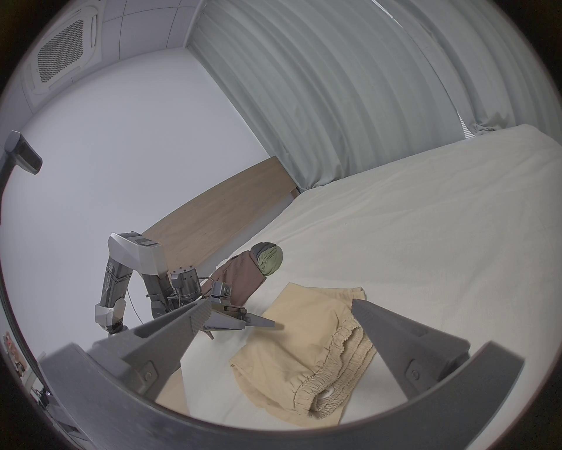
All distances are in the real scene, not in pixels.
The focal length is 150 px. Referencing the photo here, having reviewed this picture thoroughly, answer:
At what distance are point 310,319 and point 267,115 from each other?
1.532 metres

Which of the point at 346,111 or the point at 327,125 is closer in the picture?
the point at 346,111

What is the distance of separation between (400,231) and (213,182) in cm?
120.9

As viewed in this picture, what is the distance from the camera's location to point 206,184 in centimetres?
108.9

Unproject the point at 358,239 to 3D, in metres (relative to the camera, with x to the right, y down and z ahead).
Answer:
(0.233, 0.042, 0.422)

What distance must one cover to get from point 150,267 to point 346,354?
0.399 m

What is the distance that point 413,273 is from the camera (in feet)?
0.737

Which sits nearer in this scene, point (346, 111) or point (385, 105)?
point (385, 105)

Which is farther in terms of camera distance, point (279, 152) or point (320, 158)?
point (279, 152)

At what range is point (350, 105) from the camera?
80.3 cm

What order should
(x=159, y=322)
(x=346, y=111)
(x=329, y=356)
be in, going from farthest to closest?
(x=346, y=111) → (x=329, y=356) → (x=159, y=322)

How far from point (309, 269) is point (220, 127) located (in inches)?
57.55

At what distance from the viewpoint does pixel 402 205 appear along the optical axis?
411mm

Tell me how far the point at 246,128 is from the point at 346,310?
169.0 centimetres

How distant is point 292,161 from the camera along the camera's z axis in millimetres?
1405

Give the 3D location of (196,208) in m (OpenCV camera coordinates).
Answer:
(-0.592, -0.120, 0.985)

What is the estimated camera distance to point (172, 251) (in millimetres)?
847

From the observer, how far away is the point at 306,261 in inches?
19.25

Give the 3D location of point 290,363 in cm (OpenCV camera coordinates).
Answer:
(1.6, 21.3, 18.3)

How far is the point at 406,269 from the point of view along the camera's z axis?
24.2 centimetres

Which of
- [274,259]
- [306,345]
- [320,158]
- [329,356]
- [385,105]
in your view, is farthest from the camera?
[320,158]

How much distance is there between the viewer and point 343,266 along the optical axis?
1.204 feet

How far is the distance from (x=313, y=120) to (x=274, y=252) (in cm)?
105.6
